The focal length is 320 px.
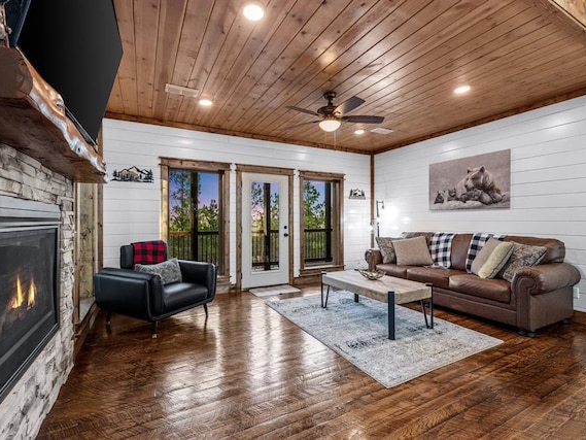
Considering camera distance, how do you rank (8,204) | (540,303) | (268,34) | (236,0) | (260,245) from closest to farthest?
(8,204) → (236,0) → (268,34) → (540,303) → (260,245)

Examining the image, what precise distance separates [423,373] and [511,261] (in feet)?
6.98

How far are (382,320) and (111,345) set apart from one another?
278 centimetres

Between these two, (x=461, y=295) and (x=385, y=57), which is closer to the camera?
(x=385, y=57)

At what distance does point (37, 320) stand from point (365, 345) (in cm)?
248

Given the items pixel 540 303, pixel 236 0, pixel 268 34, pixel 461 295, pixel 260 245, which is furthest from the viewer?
pixel 260 245

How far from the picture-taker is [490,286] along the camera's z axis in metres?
3.50

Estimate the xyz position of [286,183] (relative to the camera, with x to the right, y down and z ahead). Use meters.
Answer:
(-0.11, -0.65, 5.77)

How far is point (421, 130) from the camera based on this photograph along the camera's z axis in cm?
529

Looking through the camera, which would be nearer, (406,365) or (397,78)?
(406,365)

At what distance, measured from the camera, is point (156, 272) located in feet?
11.8

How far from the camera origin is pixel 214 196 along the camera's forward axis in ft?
18.3

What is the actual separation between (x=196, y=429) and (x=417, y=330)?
2.41m

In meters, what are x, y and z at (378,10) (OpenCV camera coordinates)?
(0.60, -1.48, 2.26)

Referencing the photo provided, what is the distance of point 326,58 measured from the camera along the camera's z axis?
292 centimetres

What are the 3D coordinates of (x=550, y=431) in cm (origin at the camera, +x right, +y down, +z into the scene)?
(146, 119, 181)

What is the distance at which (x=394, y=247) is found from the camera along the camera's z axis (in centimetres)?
511

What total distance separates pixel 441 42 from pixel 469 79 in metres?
0.97

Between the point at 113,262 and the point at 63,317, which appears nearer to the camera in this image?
the point at 63,317

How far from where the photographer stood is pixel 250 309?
4.21 m

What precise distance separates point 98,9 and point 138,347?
2647mm

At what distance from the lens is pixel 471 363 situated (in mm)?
2627

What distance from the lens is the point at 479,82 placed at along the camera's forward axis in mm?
3485
